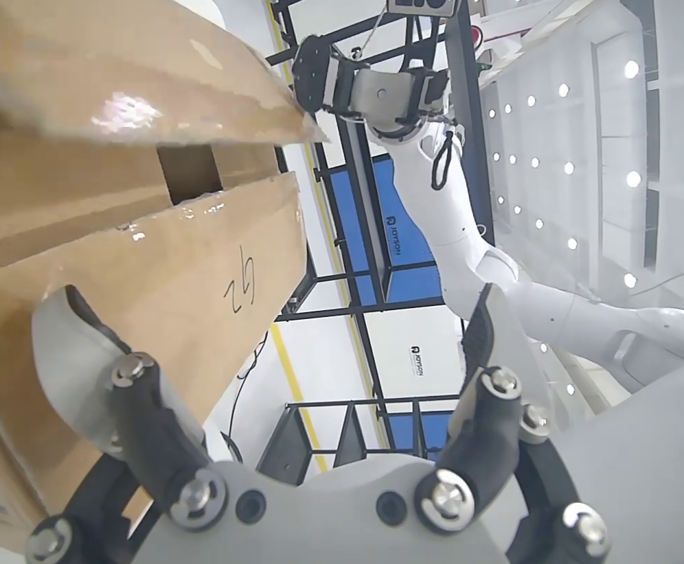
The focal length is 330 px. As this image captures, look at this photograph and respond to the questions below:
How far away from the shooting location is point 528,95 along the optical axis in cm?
499.0

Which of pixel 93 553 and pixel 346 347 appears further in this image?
pixel 346 347

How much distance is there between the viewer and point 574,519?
0.07 meters

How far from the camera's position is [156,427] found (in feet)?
0.23

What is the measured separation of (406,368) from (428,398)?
2026 millimetres

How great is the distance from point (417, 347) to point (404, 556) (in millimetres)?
3650

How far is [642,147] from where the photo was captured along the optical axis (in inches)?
156.58

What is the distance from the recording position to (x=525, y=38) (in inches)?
168.72

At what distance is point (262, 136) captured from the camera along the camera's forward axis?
0.23 metres

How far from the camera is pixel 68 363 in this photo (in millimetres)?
76

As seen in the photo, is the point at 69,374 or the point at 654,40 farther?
the point at 654,40

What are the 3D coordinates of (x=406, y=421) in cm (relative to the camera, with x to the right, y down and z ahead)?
(70.9, 154.5, 368.4)

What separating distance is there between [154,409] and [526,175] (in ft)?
21.01

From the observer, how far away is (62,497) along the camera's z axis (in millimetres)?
103

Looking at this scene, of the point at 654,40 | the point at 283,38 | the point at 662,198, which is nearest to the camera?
the point at 283,38

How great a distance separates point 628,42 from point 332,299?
466.0 cm

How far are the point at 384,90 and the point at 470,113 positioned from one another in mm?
639

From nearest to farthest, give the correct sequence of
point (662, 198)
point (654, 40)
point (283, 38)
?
point (283, 38)
point (654, 40)
point (662, 198)

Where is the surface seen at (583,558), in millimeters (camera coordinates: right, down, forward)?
(46, 52, 60)

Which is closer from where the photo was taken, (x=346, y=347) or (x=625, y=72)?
(x=346, y=347)

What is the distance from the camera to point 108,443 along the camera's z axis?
3.03 inches

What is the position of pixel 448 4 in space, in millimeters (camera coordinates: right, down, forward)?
(96, -250, 284)

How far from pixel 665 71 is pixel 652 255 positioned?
2.27 metres
